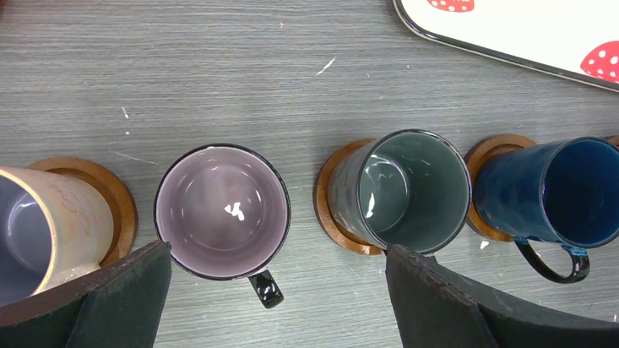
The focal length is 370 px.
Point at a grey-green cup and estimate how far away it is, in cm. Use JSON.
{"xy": [399, 185], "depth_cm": 34.4}
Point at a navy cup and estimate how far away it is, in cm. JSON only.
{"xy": [553, 192], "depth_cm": 35.2}
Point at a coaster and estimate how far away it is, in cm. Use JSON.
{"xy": [76, 168], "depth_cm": 29.8}
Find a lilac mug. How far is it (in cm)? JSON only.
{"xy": [222, 206], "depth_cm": 32.2}
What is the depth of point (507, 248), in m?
0.378
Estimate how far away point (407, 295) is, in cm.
12.3
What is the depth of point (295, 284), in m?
0.341
